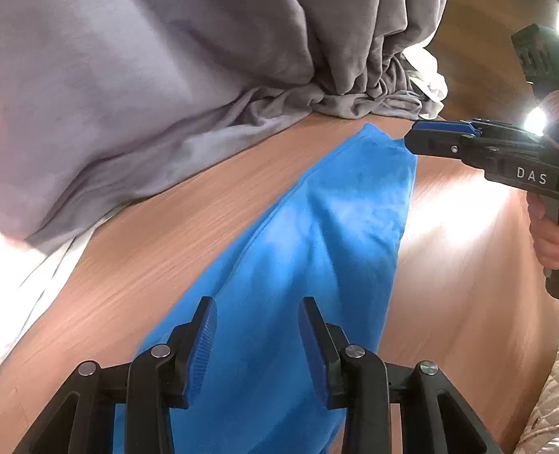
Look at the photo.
How far back is point (41, 190) relative to point (338, 364), as seen by the camera (cm)?
9.5
How distant is point (285, 158) from the table near (135, 256) (cm)?
23.1
I want to know how far the table near (135, 256) is from the camera. Report lengths in cm.
25.1
Quick one: depth of point (165, 286) (cm)?
23.4
Please give distance of point (156, 255) from point (247, 430). Report lengths in cm.
19.8
What depth would a depth sensor at the camera report for point (337, 253) (cm)?
25.0
Which one is closer to the lens, point (156, 255) or point (285, 158), in this image?
point (156, 255)
